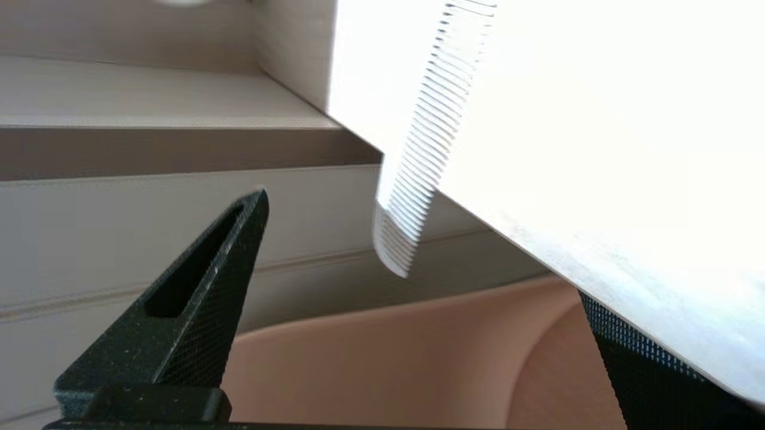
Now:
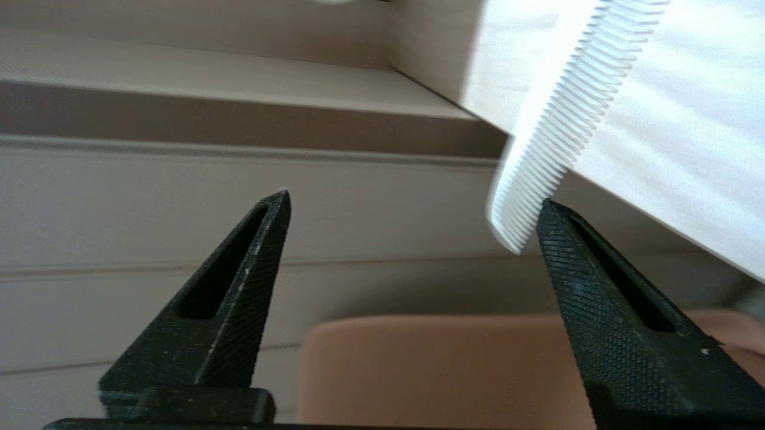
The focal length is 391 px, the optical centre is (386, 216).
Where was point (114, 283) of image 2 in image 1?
out of view
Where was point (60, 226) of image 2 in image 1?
out of view
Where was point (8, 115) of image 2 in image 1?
out of view
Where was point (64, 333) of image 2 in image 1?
out of view
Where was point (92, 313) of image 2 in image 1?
out of view
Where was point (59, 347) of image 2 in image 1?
out of view
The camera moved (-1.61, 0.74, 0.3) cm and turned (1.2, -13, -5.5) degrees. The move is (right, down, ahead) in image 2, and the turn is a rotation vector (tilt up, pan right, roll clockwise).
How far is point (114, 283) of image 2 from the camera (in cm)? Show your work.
In image 1: out of view, so can't triangulate
Depth ≈ 35.5 cm
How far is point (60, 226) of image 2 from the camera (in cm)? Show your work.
In image 1: out of view, so can't triangulate
Depth ≈ 31.1 cm
